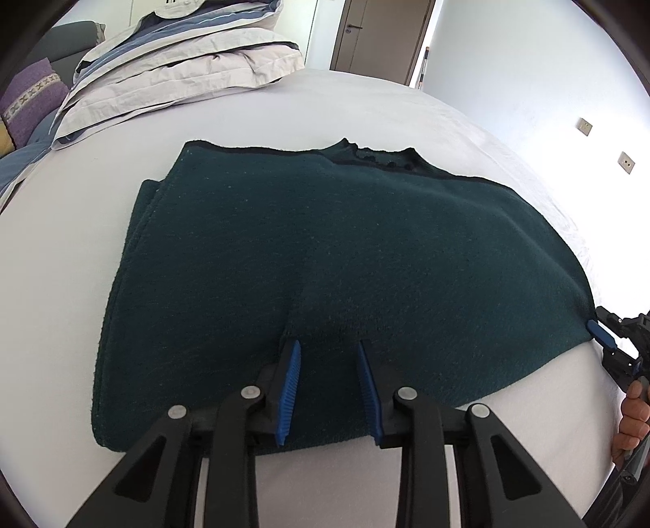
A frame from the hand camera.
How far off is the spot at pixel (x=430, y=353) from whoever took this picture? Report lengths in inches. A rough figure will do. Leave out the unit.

5

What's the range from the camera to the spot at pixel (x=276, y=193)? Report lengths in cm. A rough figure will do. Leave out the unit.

17

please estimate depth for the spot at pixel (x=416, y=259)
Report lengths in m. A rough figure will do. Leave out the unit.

0.15

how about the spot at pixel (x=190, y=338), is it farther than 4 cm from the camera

Yes.

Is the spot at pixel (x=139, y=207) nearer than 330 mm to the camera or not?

Yes.

